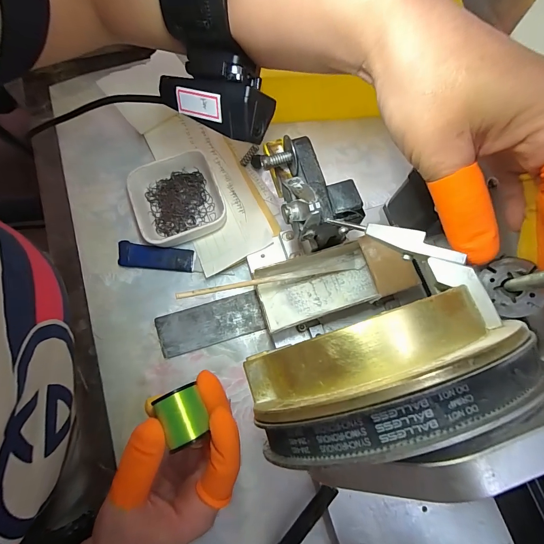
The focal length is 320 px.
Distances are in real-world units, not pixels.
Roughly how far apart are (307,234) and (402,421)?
0.128 meters

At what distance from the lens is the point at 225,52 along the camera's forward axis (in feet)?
0.582

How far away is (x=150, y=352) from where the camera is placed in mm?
293

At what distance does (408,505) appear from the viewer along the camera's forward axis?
9.93 inches

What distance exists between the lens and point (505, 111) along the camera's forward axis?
0.369ft

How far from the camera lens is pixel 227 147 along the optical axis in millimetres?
341

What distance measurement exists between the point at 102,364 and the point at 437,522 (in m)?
0.305

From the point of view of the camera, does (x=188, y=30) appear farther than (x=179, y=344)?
No

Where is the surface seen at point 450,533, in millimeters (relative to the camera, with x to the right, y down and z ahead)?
(137, 201, 247)

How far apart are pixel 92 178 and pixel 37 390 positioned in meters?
0.216

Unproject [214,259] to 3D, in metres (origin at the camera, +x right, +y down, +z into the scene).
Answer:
(-0.055, -0.012, 0.307)

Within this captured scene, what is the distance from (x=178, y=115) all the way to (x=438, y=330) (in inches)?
12.97

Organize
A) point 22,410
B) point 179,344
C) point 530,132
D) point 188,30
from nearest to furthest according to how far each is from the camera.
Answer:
point 530,132 < point 188,30 < point 22,410 < point 179,344

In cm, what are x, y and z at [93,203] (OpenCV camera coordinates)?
(-18.3, -7.0, 32.8)

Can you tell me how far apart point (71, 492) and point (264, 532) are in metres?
0.190

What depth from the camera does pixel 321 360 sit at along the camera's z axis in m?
0.116

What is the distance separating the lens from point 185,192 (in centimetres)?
32.5

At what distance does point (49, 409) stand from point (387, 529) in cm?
26.8

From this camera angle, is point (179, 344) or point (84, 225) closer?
point (179, 344)

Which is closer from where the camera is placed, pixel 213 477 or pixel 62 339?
pixel 213 477

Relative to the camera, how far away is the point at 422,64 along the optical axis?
0.120 metres

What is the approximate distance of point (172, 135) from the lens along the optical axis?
13.25 inches

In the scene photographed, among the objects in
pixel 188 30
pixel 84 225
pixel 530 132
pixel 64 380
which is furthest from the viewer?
pixel 84 225
